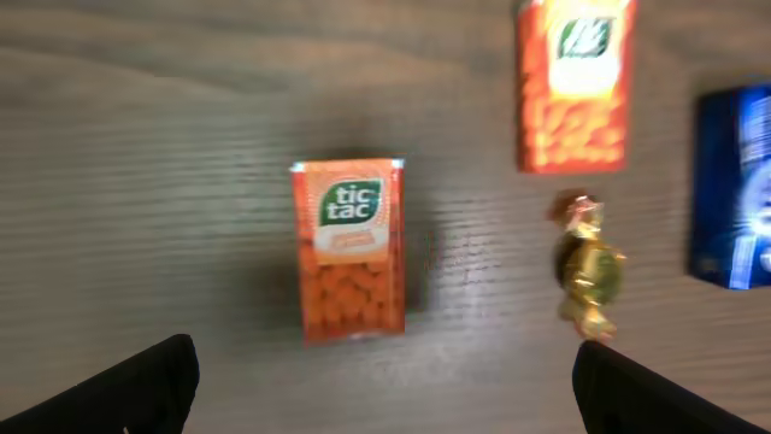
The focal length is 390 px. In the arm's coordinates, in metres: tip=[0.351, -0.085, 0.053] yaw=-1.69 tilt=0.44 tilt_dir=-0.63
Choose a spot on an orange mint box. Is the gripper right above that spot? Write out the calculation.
Orange mint box: pixel (351, 246)
Spot straight below the gripper: (357, 307)
Gap right in the image ≈ -0.002 m
Gap up in the image ≈ 0.023 m
Image right, in the arm's axes = (cos(yaw), sin(yaw)) = (cos(-1.69), sin(-1.69)) = (-0.119, -0.993)
Image up, in the arm's axes = (-sin(yaw), cos(yaw)) = (0.993, -0.119)
Move = gap right · image right + gap up · image up = -0.002 · (-0.119, -0.993) + 0.023 · (0.993, -0.119) = (0.023, -0.001) m
Goal = tip + move = (0.351, -0.085) + (0.023, -0.001) = (0.374, -0.086) m
Length of the move = √(0.023² + (-0.001)²) = 0.023 m
Lined up (within 0.02 m)? 0.023 ≥ 0.02, so no
